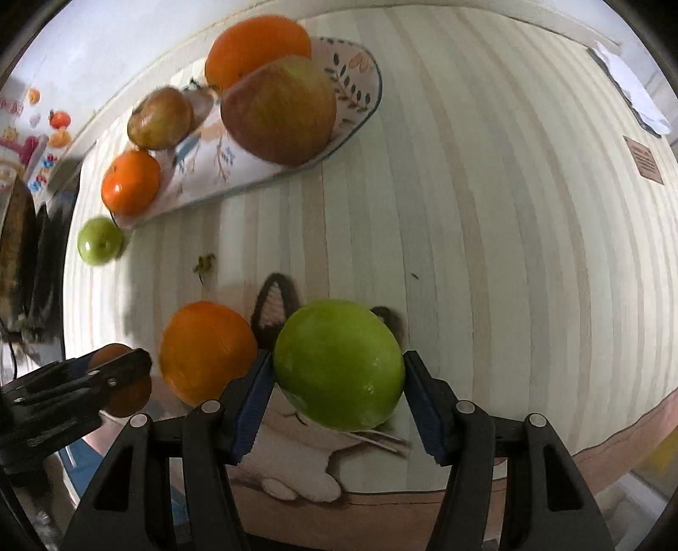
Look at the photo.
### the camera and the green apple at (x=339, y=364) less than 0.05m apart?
No

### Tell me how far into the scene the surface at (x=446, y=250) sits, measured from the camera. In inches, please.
5.6

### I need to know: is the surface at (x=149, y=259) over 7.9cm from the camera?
Yes

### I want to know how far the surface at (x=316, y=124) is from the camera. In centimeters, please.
11.6

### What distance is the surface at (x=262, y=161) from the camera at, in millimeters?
163

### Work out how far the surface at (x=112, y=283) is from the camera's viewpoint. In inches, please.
8.2

